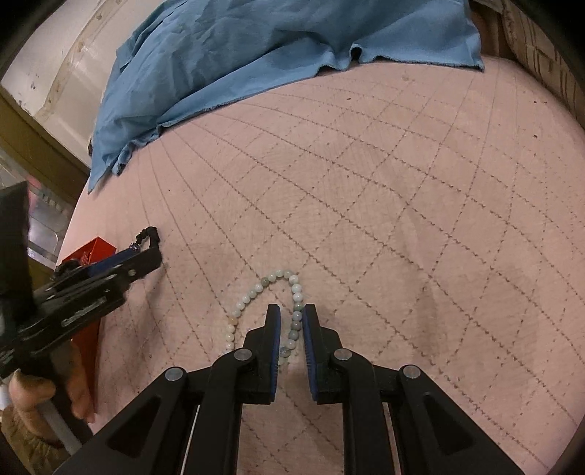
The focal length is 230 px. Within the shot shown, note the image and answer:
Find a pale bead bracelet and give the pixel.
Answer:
(256, 292)

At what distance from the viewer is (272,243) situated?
0.153 meters

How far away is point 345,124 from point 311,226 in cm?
11.2

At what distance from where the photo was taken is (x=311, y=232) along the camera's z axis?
0.146m

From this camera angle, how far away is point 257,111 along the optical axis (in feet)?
0.814

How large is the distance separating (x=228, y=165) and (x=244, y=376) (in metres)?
0.203

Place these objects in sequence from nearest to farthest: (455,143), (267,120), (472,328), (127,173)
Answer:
(472,328)
(455,143)
(267,120)
(127,173)

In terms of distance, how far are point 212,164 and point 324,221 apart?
158 mm

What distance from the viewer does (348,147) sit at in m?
0.165

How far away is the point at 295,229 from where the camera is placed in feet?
0.497

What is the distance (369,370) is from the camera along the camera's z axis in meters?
0.067

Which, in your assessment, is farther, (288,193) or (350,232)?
(288,193)

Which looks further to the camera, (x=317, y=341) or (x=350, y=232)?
(x=350, y=232)

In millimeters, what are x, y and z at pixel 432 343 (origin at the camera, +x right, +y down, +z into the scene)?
(73, 46, 90)

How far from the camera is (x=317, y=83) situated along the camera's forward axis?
234 mm

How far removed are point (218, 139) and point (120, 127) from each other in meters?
0.384

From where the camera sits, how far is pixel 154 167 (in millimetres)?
306

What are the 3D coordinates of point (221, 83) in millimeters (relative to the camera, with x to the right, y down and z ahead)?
(-120, -302, 304)
